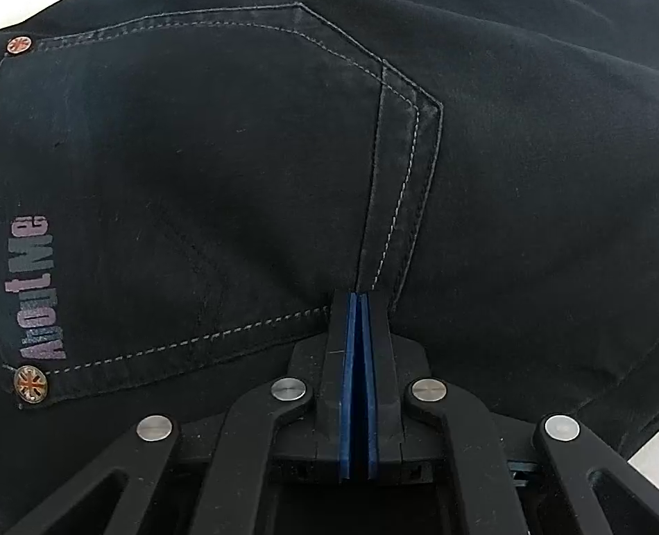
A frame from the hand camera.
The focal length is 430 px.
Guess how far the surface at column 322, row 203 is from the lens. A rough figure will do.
Around 13 cm
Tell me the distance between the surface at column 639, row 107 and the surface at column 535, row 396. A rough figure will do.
Around 13 cm
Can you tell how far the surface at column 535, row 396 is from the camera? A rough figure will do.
Around 13 cm
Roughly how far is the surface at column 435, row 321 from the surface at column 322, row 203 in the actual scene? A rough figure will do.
Around 5 cm
